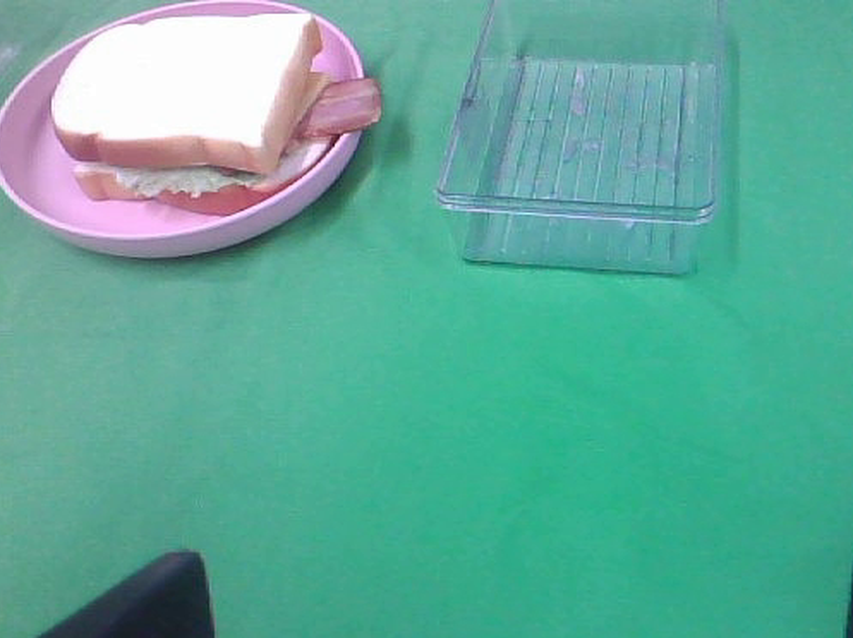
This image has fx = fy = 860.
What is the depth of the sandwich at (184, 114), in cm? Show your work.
True span ≈ 16.7 cm
Opposite edges: (52, 118), (380, 110)
Apparent span = √((380 - 52)² + (118 - 110)²) = 328 px
Depth = focal length · true span / apparent span = 860 · 16.7 / 328 = 43.8 cm
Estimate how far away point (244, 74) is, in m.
0.450
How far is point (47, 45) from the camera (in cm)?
56.2
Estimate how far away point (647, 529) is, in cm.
34.2
